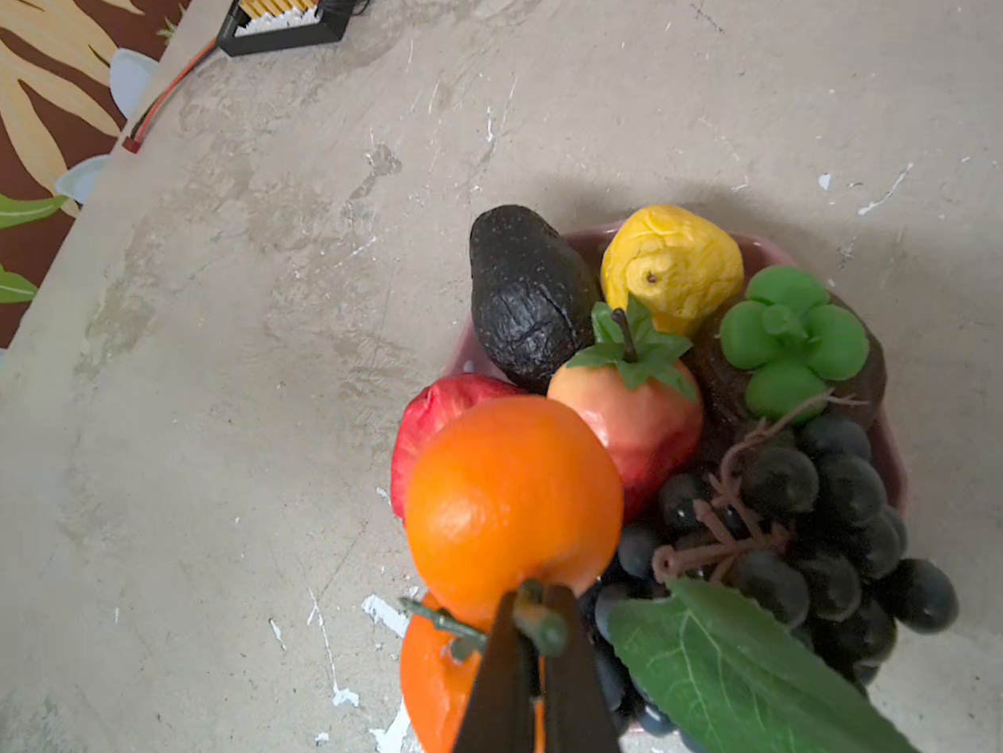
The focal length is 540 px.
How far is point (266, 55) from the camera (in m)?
0.475
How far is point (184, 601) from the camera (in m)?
0.319
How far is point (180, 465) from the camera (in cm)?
35.6
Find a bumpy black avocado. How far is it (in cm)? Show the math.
Pixel: (537, 293)
Edges: (478, 336), (570, 246)
Size in pixels = √((570 − 478)² + (336 − 246)²) = 129 px
Actual size ≈ 5.2 cm
Distance = focal length × actual size ÷ size in pixels = 540 × 5.2 ÷ 129 = 21.8 cm
